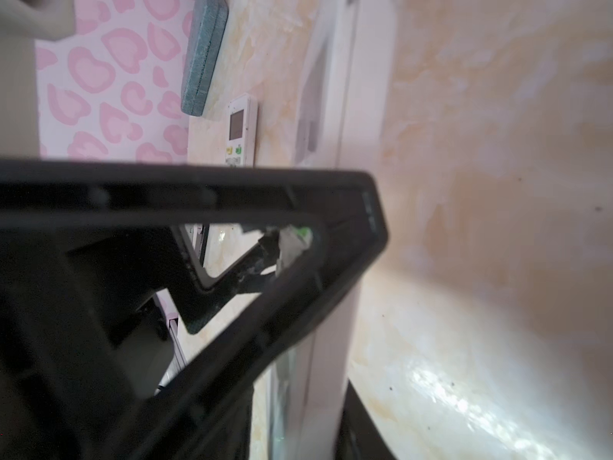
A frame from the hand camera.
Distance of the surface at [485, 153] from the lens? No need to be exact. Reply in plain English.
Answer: It's 11 centimetres away.
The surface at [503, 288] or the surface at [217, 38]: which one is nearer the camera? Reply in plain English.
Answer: I'd say the surface at [503, 288].
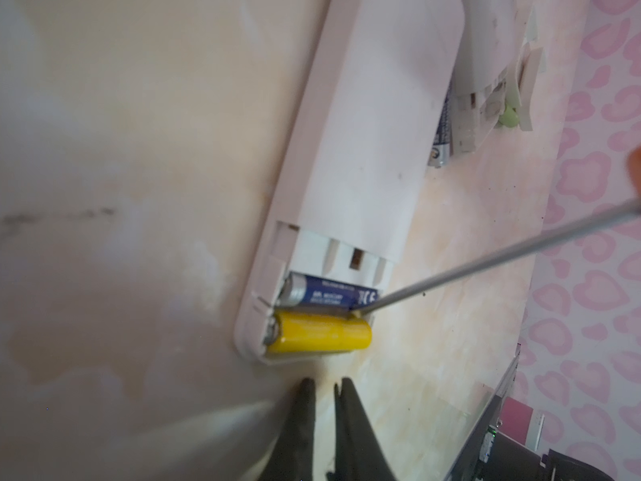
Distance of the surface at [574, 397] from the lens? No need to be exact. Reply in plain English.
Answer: It's 54 centimetres away.
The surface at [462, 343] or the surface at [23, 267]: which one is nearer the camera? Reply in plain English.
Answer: I'd say the surface at [23, 267].
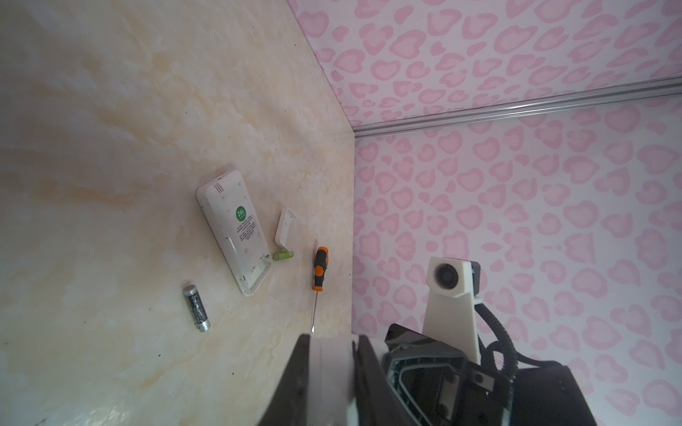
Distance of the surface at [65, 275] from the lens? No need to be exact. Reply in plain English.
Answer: It's 14 centimetres away.
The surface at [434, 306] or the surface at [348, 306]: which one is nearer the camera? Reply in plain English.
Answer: I'd say the surface at [434, 306].
